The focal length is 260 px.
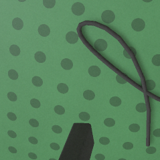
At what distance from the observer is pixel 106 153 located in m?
0.236

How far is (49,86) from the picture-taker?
21.3cm

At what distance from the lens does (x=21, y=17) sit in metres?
0.189

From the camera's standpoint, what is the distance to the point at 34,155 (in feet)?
0.837

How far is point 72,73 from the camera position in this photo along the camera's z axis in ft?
0.665

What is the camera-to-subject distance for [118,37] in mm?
179
